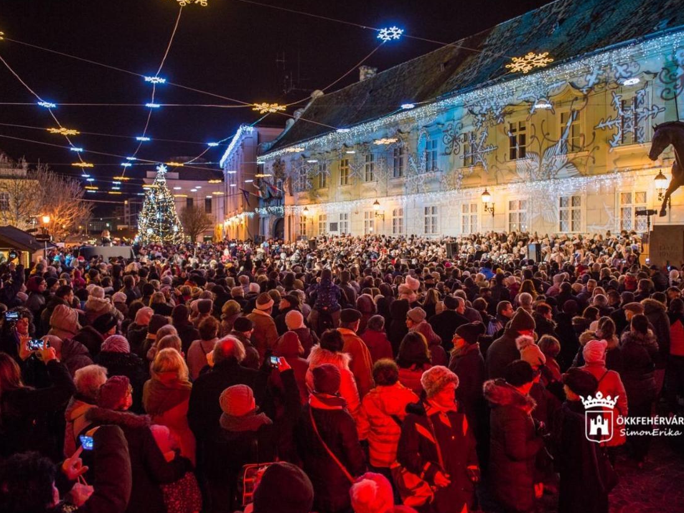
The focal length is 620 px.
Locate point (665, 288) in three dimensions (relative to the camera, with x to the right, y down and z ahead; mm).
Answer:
(6289, 624, 11867)

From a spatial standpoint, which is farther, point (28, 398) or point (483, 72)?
point (483, 72)

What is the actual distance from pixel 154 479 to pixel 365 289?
698 cm

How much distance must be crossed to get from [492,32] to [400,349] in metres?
29.4

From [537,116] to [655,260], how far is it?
1081cm

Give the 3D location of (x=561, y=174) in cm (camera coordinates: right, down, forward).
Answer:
(852, -321, 2381)

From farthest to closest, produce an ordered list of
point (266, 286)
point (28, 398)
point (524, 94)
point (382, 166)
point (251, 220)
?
1. point (251, 220)
2. point (382, 166)
3. point (524, 94)
4. point (266, 286)
5. point (28, 398)

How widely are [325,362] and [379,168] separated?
3058 centimetres

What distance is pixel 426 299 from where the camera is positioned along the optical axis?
9.38 meters

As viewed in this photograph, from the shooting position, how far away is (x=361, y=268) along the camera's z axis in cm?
1855

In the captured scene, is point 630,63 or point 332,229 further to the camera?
point 332,229

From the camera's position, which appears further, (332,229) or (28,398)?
(332,229)

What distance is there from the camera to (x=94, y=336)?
22.1 ft

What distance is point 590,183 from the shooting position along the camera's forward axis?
22.6 m

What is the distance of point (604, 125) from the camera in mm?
21947

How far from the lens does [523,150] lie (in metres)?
25.5

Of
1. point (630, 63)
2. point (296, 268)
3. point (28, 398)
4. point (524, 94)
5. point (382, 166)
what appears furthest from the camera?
point (382, 166)

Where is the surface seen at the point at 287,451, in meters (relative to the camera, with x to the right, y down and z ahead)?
(-0.43, 1.55, 4.92)

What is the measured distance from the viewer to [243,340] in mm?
6262

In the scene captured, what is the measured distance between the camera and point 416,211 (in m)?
32.2

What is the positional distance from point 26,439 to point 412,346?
123 inches

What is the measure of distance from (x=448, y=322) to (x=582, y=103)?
17742 mm

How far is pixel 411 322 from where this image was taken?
24.4 ft
